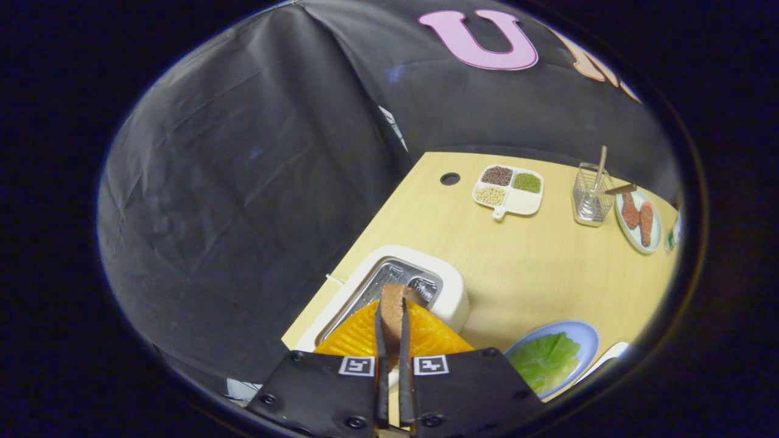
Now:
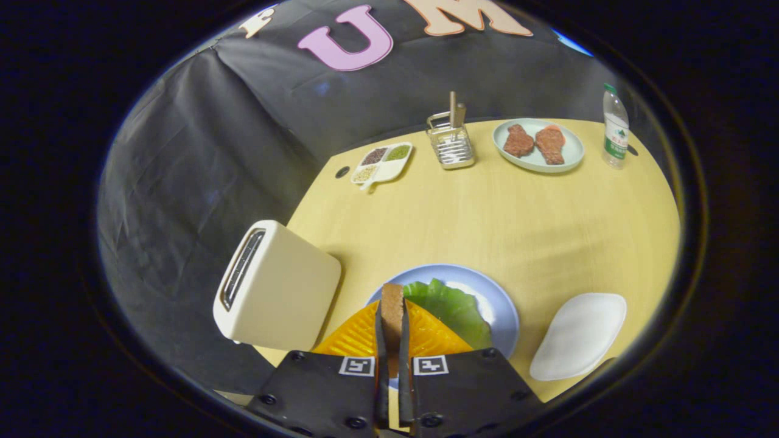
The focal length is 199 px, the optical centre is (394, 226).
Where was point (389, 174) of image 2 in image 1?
[524, 207]
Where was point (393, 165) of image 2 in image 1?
[526, 197]
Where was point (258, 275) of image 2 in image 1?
hidden
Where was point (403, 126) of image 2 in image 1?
[515, 145]
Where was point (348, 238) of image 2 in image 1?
[475, 274]
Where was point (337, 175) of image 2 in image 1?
[443, 180]
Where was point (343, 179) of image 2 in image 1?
[455, 189]
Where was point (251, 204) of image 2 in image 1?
[320, 183]
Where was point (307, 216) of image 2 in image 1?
[407, 222]
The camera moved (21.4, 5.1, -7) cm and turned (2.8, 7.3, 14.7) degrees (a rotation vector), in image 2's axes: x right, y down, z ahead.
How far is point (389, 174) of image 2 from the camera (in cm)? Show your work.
In image 1: (524, 207)
Lens distortion: too large to triangulate
Estimated depth ≈ 44.7 cm
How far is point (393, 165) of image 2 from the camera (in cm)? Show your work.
In image 1: (526, 197)
Lens distortion: too large to triangulate
Estimated depth ≈ 46.0 cm
